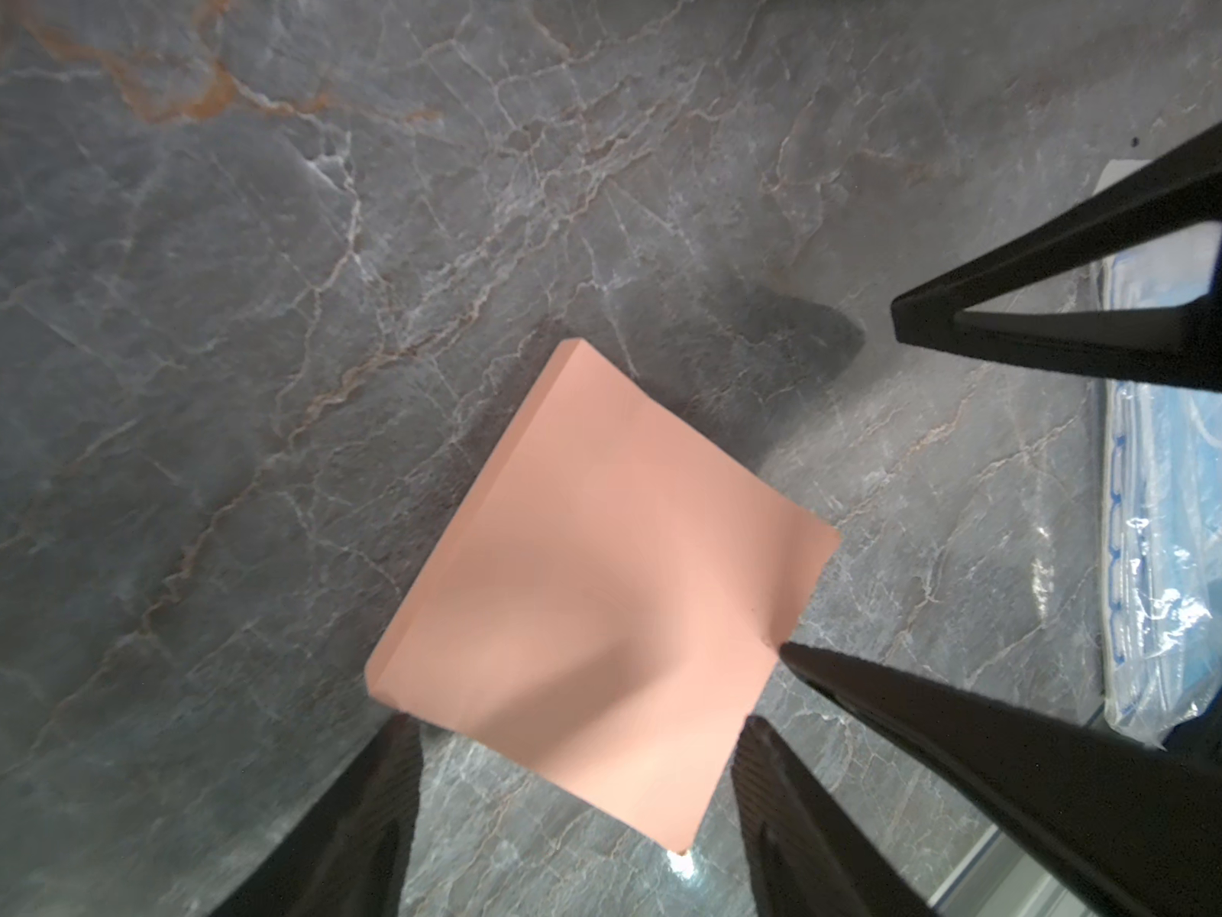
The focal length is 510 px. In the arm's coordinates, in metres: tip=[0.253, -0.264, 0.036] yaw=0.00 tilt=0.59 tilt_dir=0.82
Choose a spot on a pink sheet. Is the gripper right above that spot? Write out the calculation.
Pink sheet: at (596, 619)
Spot straight below the gripper: (547, 713)
Gap right in the image: about 0.010 m
Gap up in the image: about 0.017 m
Image right, in the arm's axes = (cos(yaw), sin(yaw)) = (cos(0.00), sin(0.00)) = (1.000, 0.000)
Image up, in the arm's axes = (-sin(yaw), cos(yaw)) = (0.000, 1.000)
Move = gap right * image right + gap up * image up = 0.010 * (1.000, 0.000) + 0.017 * (0.000, 1.000) = (0.010, 0.017) m
Target = tip + move = (0.253, -0.264) + (0.010, 0.017) = (0.263, -0.247) m
Distance to move = sqrt(0.010^2 + 0.017^2) = 0.01972 m
Lined up (within 0.02 m)? 0.01972 < 0.02, so yes
